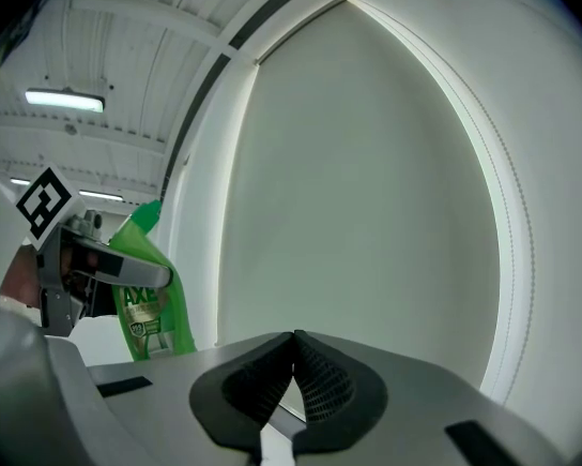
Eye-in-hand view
**Need depth of point [426, 261] from the camera. Answer in m. Number only.**
0.181

**Depth check: is point [177, 225] in front of point [272, 242] from the camera's point of view? Reply YES or NO.**
NO.

**Tell me how far it is between point [426, 261] and point [272, 242]. Answer in m. Number only.**
0.335

**How much distance lies between point [204, 324] and point [177, 225], point to point (m)? Number only.**
0.447

**whether point [414, 230] is farther from the viewer than point [204, 324]
Reply YES or NO.**
NO.

**Please report the distance between the lens and point [228, 104]. Answer in m. Number only.**
0.791

**how far between point [228, 104] and point [201, 246]
Answer in m. Number only.**
0.825

